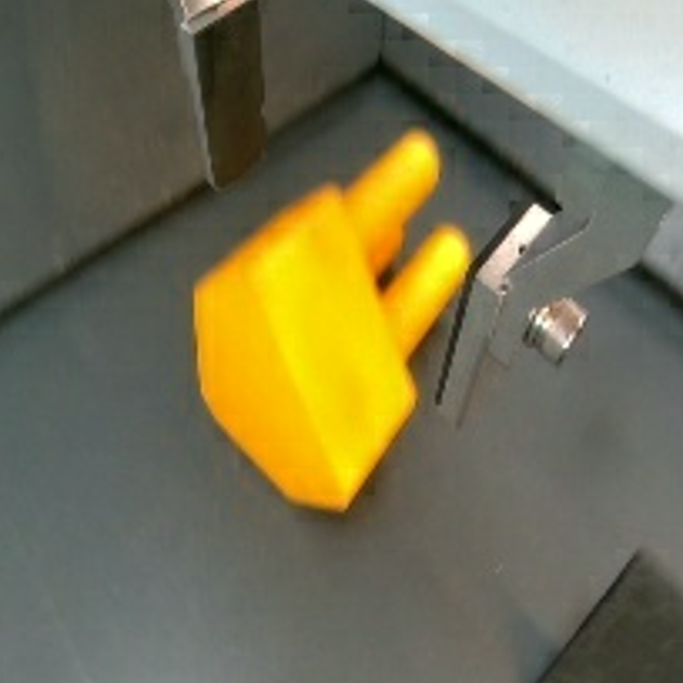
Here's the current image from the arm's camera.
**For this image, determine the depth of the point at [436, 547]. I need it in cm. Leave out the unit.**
18.1

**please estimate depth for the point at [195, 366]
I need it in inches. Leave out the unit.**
8.1

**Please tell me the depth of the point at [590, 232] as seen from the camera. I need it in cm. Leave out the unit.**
9.6

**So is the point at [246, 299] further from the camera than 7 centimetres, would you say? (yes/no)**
Yes

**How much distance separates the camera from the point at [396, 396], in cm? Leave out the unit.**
17.2

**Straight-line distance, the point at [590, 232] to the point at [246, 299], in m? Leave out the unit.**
0.086

